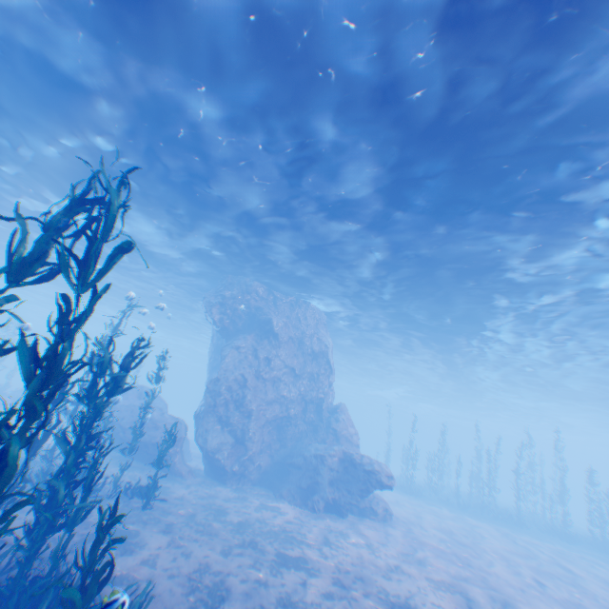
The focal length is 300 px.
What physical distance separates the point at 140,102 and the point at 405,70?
28.4ft

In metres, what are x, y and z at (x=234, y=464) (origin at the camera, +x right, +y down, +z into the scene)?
(-3.92, 8.98, 17.06)

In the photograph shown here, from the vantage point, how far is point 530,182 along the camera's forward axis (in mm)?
9906

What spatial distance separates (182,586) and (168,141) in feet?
45.9

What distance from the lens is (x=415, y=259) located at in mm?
15367

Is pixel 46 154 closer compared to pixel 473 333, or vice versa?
pixel 46 154

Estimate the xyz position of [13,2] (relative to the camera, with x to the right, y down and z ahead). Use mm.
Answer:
(-7943, -8255, 8320)

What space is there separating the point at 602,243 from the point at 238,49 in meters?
14.3

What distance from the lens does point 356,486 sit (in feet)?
52.6

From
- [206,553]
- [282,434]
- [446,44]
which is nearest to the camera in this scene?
[446,44]

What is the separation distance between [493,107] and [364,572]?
47.3 ft

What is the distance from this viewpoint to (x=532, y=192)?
33.6 ft

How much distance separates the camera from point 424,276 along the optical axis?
1667cm

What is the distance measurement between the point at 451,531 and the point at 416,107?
22.1m

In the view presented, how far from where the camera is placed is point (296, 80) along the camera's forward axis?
28.1 ft

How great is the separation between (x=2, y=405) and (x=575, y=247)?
125 ft

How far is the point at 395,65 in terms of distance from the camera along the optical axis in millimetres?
7695

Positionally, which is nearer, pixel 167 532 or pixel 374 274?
pixel 167 532

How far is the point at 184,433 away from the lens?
17.2 m

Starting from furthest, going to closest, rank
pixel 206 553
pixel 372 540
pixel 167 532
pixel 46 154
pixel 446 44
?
pixel 46 154, pixel 372 540, pixel 167 532, pixel 206 553, pixel 446 44

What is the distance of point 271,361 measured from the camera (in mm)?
20297

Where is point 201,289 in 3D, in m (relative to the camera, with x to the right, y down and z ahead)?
(-9.15, -1.31, 27.00)
